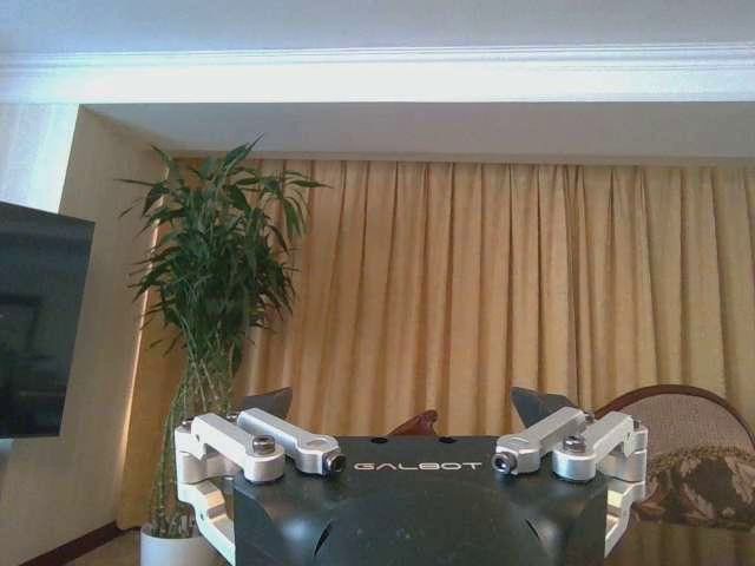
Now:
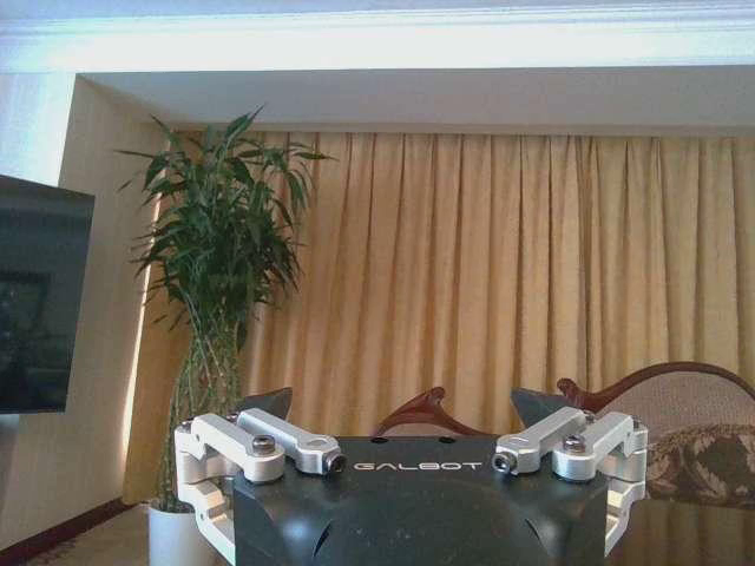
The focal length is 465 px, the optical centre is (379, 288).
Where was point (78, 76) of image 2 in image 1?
[81, 106]
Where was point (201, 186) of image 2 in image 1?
[199, 213]
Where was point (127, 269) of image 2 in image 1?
[126, 293]
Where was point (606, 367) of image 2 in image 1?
[597, 389]
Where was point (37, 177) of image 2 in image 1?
[38, 204]
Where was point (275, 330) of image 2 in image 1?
[270, 354]
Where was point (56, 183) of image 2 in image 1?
[56, 210]
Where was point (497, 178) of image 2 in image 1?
[487, 205]
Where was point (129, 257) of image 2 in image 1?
[127, 282]
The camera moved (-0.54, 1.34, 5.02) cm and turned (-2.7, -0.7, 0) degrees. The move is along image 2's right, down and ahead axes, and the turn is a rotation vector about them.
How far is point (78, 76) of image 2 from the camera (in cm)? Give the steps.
In image 1: (81, 106)
Lens distortion: small
With the camera's turn undone = (81, 106) rotated by (2.7, 0.7, 0) degrees = (83, 82)
Disparity in y = 82 - 76 = 6 px, too small to triangulate
Depth by eye ~ 225.8 cm
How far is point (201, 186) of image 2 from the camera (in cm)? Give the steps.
In image 1: (199, 213)
Lens distortion: small
With the camera's turn undone = (199, 213) rotated by (2.7, 0.7, 0) degrees = (204, 191)
Disparity in y = 191 - 186 = 5 px, too small to triangulate
Depth by eye ~ 206.3 cm
